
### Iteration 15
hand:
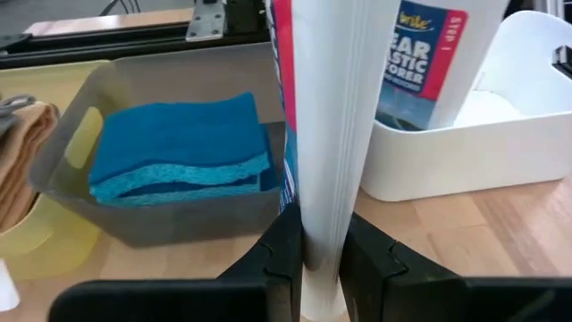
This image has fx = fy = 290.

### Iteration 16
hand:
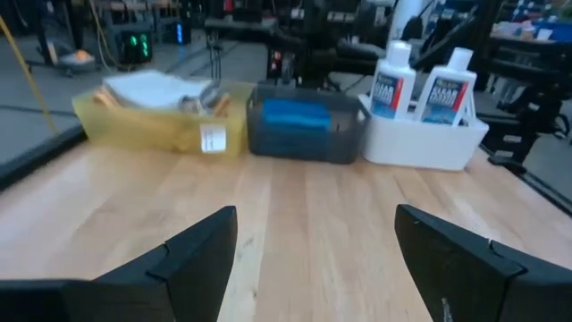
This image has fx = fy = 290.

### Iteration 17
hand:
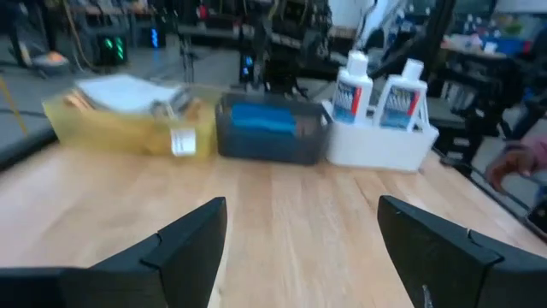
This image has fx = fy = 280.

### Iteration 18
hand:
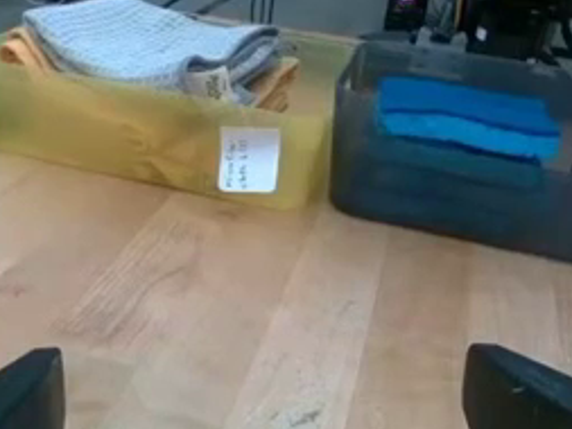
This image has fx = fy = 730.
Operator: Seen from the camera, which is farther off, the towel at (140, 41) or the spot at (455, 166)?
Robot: the towel at (140, 41)
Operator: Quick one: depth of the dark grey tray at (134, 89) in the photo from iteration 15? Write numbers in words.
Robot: two hundred forty-eight millimetres
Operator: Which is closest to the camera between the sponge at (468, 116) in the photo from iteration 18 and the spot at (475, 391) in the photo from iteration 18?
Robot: the spot at (475, 391) in the photo from iteration 18
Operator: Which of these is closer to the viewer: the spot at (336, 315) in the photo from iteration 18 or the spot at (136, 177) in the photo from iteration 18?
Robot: the spot at (336, 315) in the photo from iteration 18
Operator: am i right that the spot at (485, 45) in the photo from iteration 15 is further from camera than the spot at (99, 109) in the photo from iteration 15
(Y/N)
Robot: N
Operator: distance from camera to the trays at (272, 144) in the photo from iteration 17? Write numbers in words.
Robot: four hundred sixty-two millimetres
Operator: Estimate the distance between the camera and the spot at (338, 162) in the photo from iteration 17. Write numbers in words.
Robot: five hundred four millimetres
